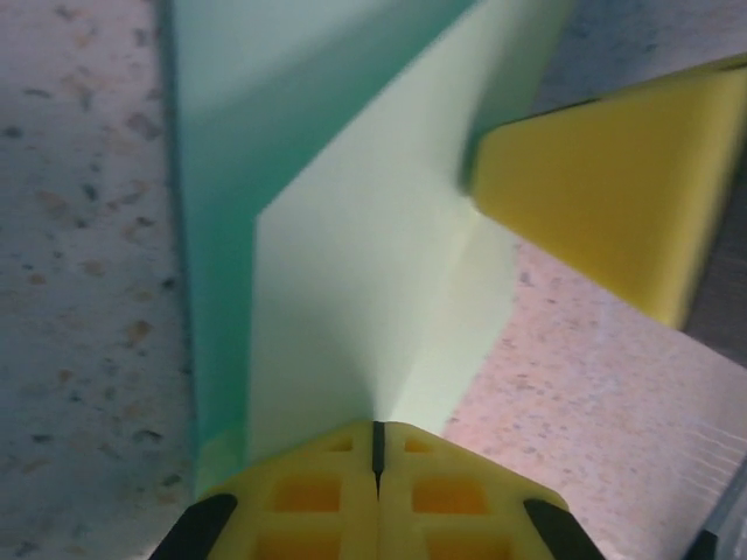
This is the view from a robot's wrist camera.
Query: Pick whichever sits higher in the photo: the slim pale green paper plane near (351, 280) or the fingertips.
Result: the slim pale green paper plane near (351, 280)
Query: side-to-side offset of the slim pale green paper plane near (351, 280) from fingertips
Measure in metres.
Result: 0.005 meters to the left
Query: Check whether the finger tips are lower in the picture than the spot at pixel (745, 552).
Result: no
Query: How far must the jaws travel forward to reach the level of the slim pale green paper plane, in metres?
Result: roughly 0.008 meters
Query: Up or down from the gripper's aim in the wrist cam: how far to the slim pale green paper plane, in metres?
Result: 0.034 meters up
